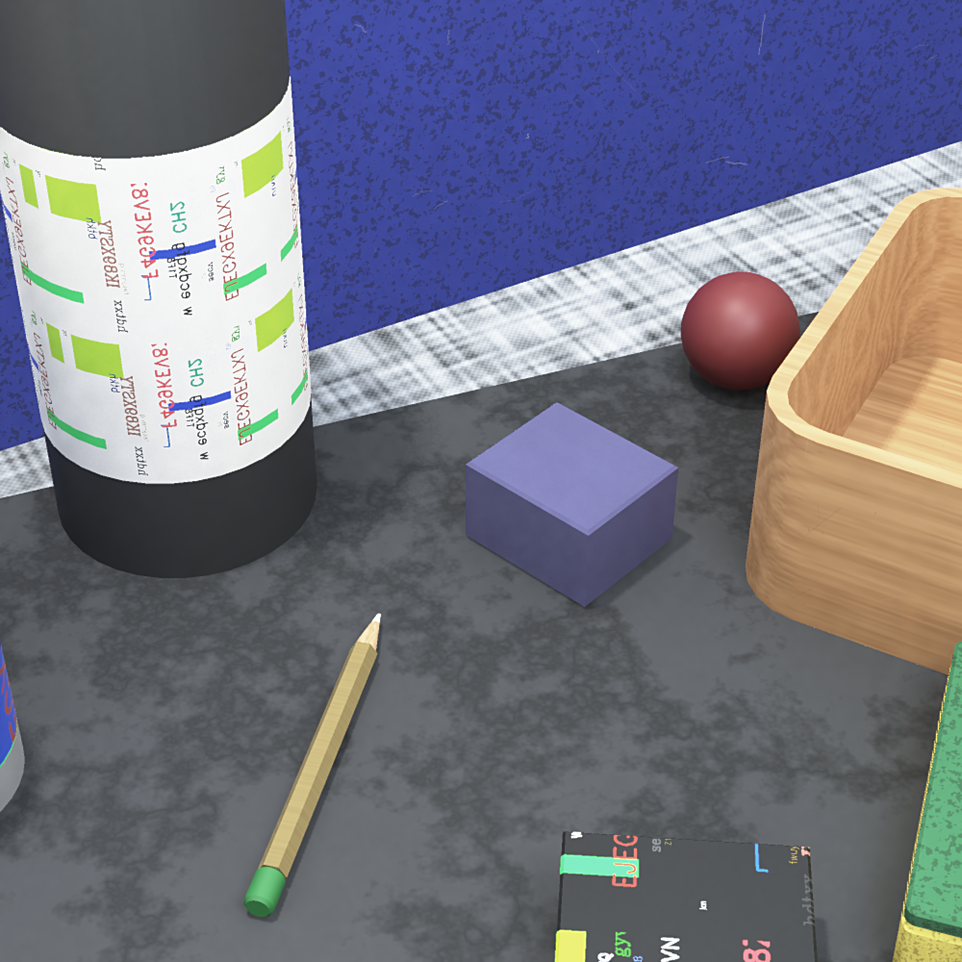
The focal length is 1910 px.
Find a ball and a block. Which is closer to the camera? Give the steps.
Ball: pixel (739, 330), depth ≈ 67.2 cm
Block: pixel (570, 502), depth ≈ 60.2 cm
Comparison: 60.2 < 67.2
Closer: block
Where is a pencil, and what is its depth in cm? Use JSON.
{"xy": [312, 776], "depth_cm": 54.5}
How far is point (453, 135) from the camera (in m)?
1.112
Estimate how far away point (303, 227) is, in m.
1.094
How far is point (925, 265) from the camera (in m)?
0.686
